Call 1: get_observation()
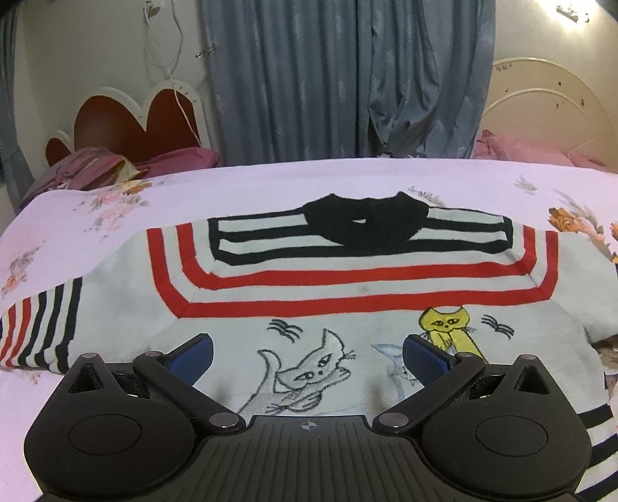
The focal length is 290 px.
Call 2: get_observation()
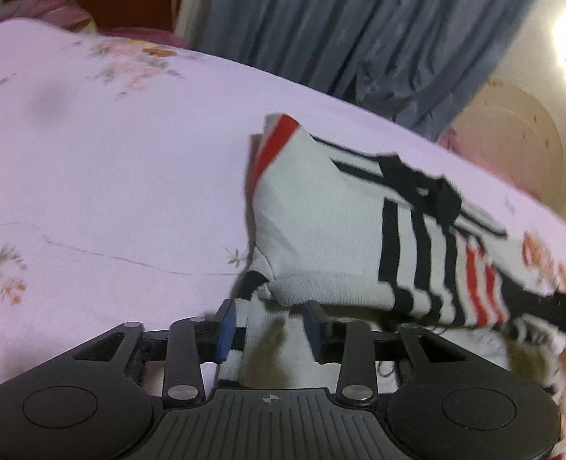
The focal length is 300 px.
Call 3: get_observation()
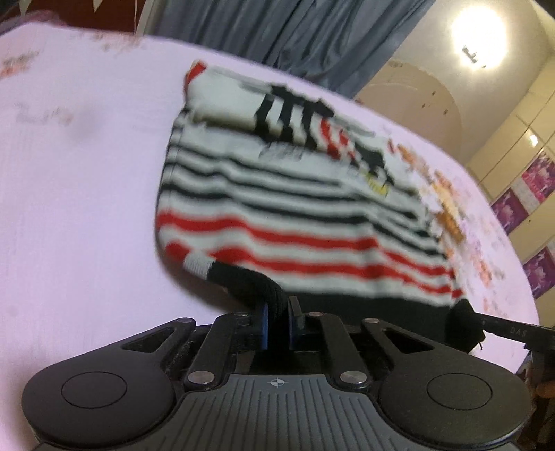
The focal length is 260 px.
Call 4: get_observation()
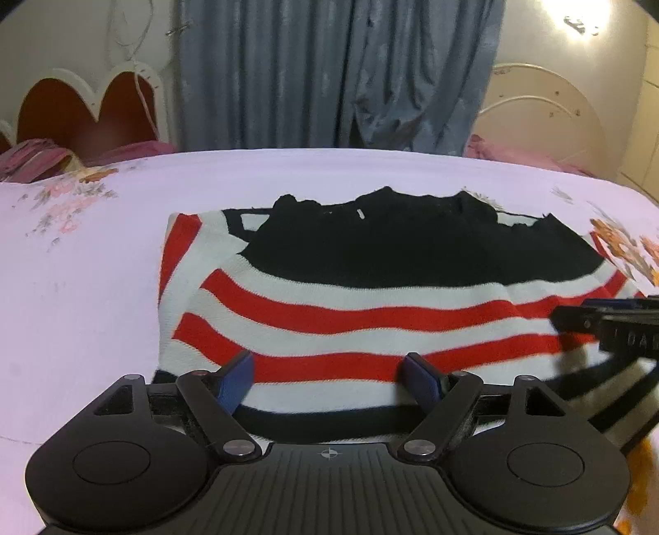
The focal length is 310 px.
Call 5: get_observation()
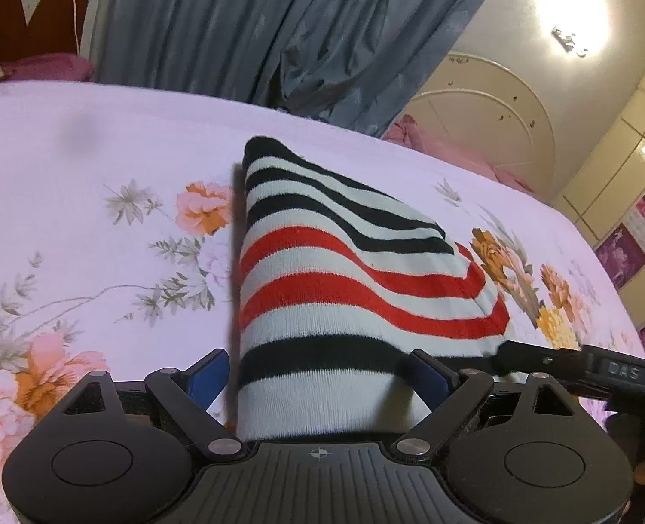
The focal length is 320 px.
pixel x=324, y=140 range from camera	37.7 cm
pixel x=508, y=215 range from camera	48.9 cm
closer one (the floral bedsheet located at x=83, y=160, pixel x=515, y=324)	the floral bedsheet located at x=83, y=160
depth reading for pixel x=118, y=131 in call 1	131.9 cm
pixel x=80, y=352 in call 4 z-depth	14.2 cm
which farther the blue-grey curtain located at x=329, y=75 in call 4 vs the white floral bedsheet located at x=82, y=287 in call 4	the blue-grey curtain
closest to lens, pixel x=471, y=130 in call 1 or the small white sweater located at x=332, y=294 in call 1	the small white sweater located at x=332, y=294 in call 1
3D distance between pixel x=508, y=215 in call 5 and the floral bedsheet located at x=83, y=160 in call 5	59.3 cm
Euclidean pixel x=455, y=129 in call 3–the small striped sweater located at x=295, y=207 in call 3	264.8 cm
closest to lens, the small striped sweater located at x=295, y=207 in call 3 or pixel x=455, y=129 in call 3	the small striped sweater located at x=295, y=207 in call 3
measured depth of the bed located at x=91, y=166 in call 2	19.8 cm
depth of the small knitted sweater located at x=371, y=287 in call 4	19.7 cm
